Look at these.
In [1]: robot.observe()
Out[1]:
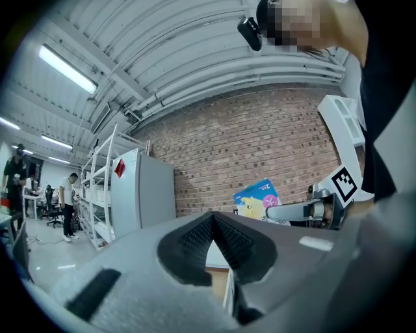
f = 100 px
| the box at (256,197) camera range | 186 mm |
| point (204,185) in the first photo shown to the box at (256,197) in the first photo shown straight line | 951 mm |
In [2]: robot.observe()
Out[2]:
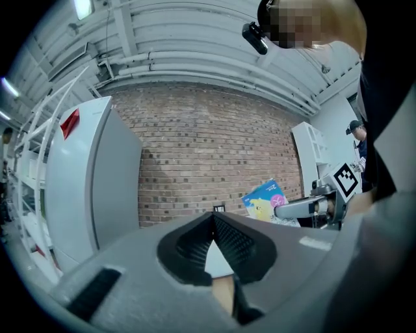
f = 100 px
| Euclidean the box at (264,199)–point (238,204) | 838 mm |
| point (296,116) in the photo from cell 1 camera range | 933 mm |
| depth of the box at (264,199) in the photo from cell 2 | 191 mm |
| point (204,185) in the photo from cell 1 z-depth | 1108 mm |
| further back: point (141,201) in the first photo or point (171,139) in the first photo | point (171,139) in the first photo |
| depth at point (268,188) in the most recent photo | 195 mm |
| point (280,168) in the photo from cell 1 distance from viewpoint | 898 mm |
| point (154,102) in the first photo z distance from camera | 1369 mm |
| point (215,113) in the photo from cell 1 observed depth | 1282 mm |
